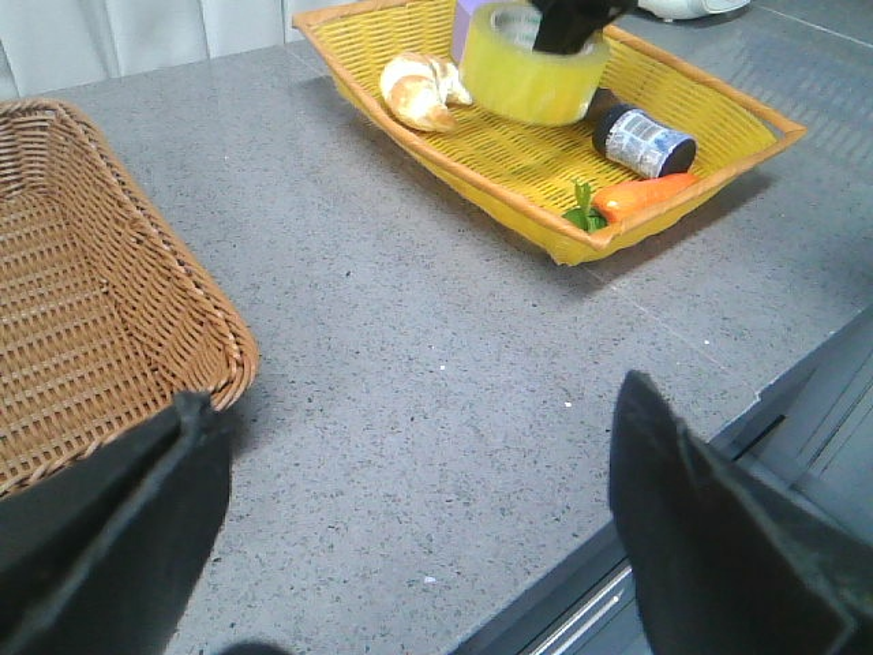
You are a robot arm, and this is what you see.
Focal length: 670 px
| camera-to-small jar seen at (632, 139) distance (mm) | 572 |
| the small jar seen at (632, 139) measured length (mm) | 88 |
| the small jar seen at (632, 139) grasp width (mm) | 43 |
| more distant of the yellow basket seen at (516, 169) / the tape | yellow basket |
